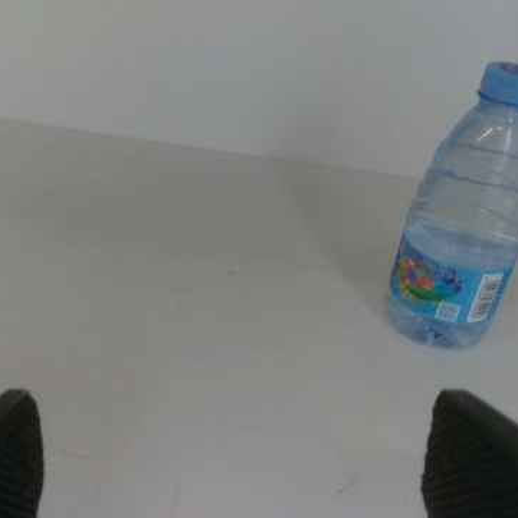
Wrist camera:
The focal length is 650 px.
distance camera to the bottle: 14 in
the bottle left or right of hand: right
